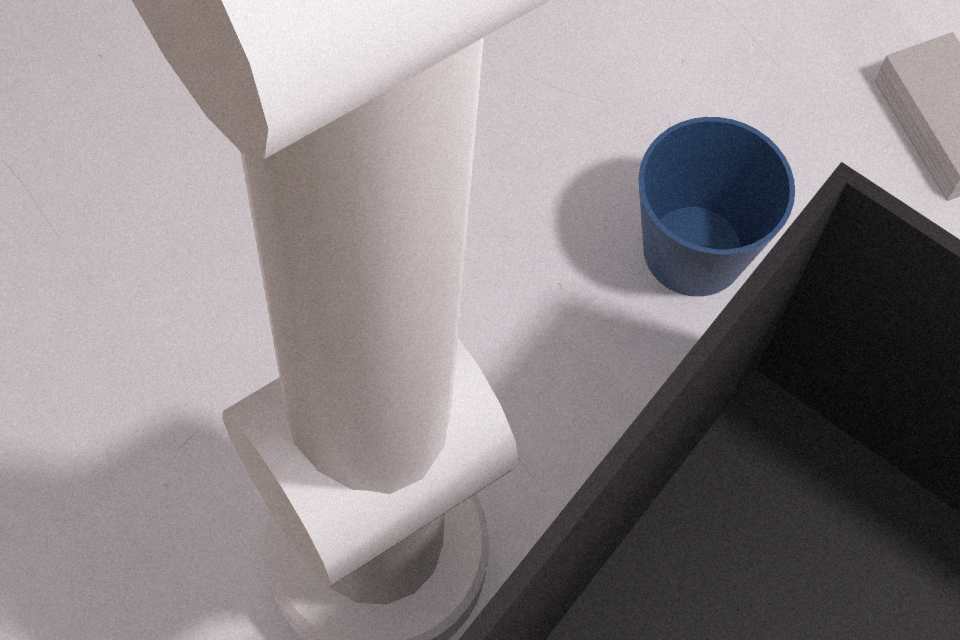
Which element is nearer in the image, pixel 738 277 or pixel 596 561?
pixel 596 561

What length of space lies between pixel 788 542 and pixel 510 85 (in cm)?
32.7

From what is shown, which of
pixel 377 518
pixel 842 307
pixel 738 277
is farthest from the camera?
pixel 738 277

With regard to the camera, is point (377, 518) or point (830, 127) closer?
point (377, 518)

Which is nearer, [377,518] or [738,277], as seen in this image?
[377,518]

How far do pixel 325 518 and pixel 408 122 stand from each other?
0.962ft

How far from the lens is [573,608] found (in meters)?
0.88

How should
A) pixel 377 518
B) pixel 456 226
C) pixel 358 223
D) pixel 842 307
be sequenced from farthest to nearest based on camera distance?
pixel 842 307 → pixel 377 518 → pixel 456 226 → pixel 358 223

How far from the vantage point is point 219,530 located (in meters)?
0.89

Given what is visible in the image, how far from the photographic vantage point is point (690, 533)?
900 millimetres

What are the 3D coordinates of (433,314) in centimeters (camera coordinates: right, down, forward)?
(-1.5, -0.2, 53.9)

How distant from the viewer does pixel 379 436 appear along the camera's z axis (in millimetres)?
620

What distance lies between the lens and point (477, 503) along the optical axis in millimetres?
871

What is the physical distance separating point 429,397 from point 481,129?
16.61 inches

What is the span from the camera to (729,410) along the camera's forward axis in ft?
3.05

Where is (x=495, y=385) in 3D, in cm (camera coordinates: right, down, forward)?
(0.9, 3.7, 93.5)

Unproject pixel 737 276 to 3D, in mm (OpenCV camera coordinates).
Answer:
(148, -25, 949)

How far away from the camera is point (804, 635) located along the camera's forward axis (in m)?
0.88

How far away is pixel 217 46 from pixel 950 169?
2.329ft

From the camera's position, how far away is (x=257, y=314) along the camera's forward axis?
3.110 feet

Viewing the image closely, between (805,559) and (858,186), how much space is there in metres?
0.24

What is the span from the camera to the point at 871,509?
91.0cm

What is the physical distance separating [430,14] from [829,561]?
0.61 m
